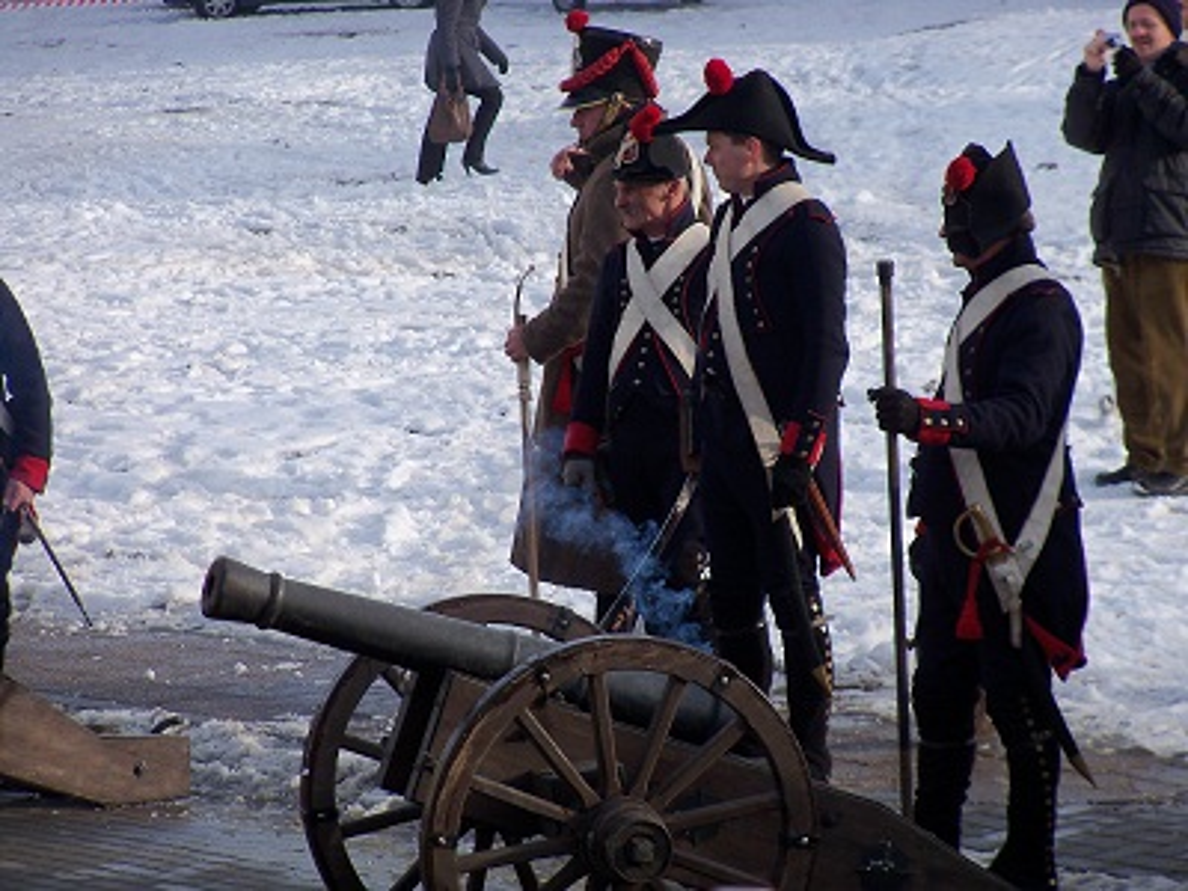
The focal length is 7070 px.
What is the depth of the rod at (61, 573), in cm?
1850.0
